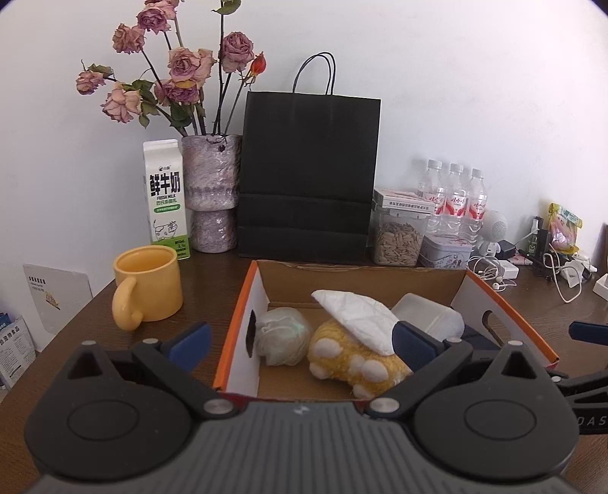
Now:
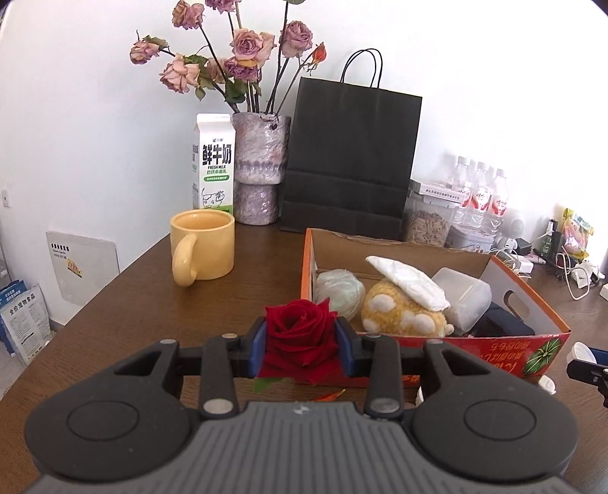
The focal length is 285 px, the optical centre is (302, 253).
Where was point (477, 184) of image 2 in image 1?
[452, 188]
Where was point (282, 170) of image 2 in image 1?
[236, 194]
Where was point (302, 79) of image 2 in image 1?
[249, 93]
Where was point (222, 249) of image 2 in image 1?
[166, 289]
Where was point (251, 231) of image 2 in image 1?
[209, 260]
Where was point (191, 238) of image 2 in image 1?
[130, 282]
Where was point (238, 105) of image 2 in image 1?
[186, 128]
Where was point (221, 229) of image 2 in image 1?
[161, 269]
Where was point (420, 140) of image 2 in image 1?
[385, 146]
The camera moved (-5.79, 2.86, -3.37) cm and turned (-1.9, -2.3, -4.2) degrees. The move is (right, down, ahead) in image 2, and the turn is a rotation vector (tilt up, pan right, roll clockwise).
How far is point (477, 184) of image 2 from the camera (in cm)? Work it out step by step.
In image 1: (452, 188)
Lens distortion: too large to triangulate
Depth ≈ 60.0 cm
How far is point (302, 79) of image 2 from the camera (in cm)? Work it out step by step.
In image 1: (249, 93)
Lens distortion: too large to triangulate
Depth ≈ 48.7 cm
